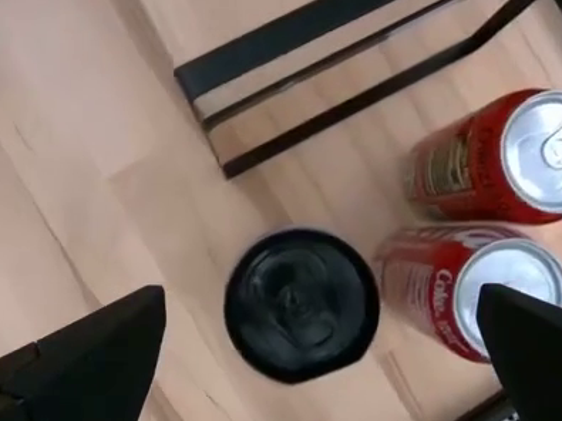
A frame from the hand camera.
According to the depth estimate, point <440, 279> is 0.210 m from the camera.
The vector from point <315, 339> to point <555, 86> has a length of 0.289 m.
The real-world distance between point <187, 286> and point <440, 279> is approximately 0.171 m.
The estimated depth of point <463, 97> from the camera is 0.330 m.
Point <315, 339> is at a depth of 0.162 m.
